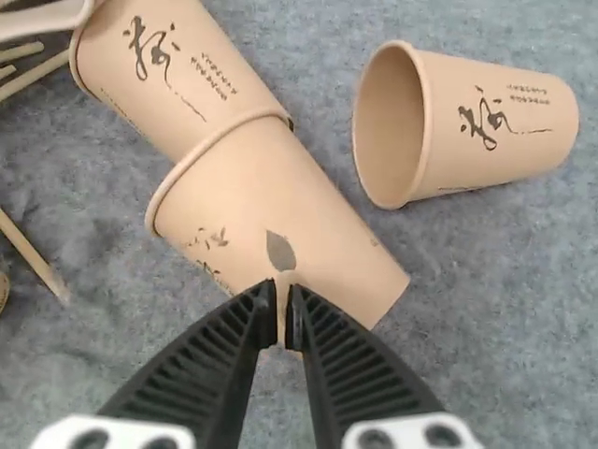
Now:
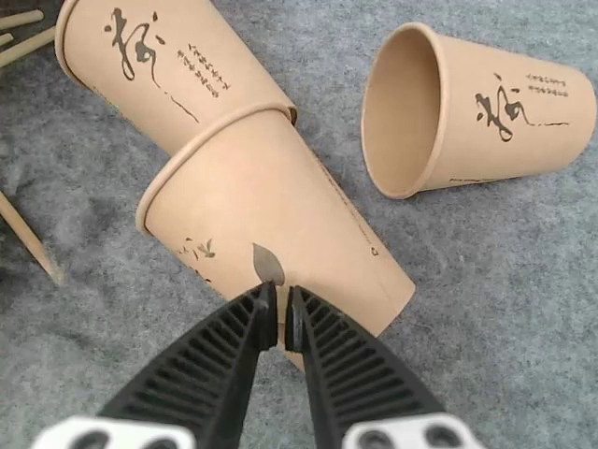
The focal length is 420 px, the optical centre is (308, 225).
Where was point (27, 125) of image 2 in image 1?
[31, 153]
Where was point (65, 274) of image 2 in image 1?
[72, 294]
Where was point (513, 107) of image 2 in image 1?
[496, 117]
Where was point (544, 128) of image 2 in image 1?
[527, 136]
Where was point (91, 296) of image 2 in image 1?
[97, 315]
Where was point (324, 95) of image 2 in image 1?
[316, 111]
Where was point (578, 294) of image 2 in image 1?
[571, 294]
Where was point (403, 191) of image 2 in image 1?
[395, 201]
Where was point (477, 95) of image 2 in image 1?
[460, 108]
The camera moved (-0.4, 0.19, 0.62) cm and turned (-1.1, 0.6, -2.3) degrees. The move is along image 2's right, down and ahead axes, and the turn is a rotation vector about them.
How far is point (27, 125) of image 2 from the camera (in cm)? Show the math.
In image 1: (31, 153)
Lens distortion: small
With the camera's turn undone = (31, 153) rotated by (1.1, -0.6, 2.3) degrees = (27, 133)
Shift in y = 133 - 125 = 8 px, too small to triangulate
Depth ≈ 21.0 cm
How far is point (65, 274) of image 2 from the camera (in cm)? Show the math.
In image 1: (72, 294)
Lens distortion: small
With the camera's turn undone = (72, 294) rotated by (1.1, -0.6, 2.3) degrees = (64, 277)
Shift in y = 277 - 274 = 3 px, too small to triangulate
Depth ≈ 18.1 cm
